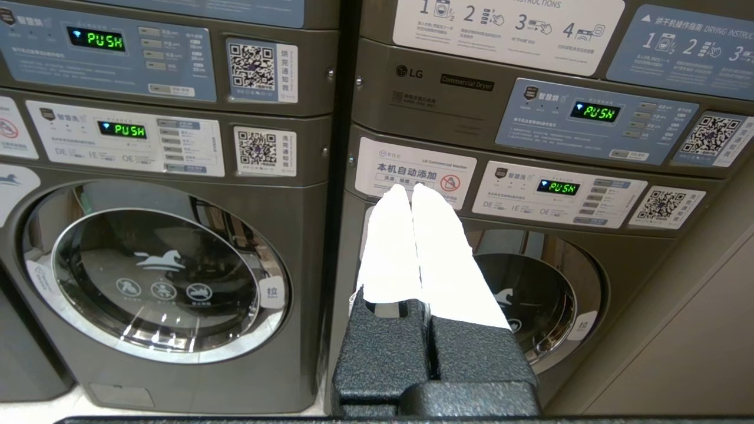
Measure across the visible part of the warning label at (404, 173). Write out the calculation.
Physical span ≈ 18.8 cm
Edges: (357, 164), (468, 185)
Apparent span = √((468 - 357)² + (185 - 164)²) = 113 px
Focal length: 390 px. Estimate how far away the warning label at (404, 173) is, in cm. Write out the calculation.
Depth = focal length × physical span / apparent span = 390 × 18.8 / 113 = 64.9 cm
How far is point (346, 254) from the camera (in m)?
0.776
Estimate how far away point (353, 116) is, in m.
0.615
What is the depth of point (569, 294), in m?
0.842
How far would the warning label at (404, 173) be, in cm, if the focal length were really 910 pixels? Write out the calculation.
Depth = focal length × physical span / apparent span = 910 × 18.8 / 113 = 151.4 cm
